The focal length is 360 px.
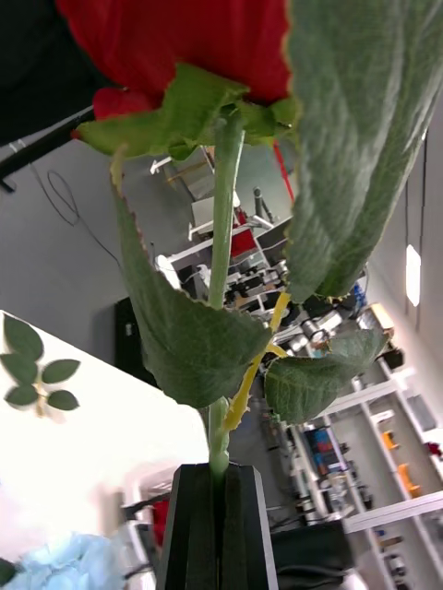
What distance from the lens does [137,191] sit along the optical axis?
12.907 ft

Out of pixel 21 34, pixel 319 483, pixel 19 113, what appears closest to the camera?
pixel 21 34

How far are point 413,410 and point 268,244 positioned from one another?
396.1cm

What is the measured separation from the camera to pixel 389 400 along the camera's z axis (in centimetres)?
557.5

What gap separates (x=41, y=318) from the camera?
171.4cm

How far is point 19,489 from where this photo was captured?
15.72 inches

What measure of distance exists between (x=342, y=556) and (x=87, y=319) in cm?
197.0

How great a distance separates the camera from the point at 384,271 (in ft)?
20.90

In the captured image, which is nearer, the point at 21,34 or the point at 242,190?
the point at 21,34

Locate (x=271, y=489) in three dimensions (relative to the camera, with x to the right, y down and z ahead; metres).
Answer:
(0.582, 2.164, 4.003)

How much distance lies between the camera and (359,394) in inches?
224.01

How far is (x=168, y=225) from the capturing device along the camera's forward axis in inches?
179.17

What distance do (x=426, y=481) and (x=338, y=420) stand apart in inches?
53.46

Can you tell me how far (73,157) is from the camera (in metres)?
2.77

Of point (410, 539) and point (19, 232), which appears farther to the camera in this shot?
point (410, 539)

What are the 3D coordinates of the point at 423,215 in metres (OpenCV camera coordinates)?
(2.459, -0.969, 4.339)

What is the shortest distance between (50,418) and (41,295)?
57.31 inches

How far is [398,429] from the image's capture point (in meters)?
5.35

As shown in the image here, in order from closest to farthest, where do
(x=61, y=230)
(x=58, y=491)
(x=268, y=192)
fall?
(x=58, y=491), (x=61, y=230), (x=268, y=192)

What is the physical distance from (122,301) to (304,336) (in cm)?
121.1

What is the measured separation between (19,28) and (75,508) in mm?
890

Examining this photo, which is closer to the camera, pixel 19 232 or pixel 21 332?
pixel 21 332

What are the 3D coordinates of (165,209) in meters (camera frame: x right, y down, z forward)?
(-0.702, -1.117, 4.721)
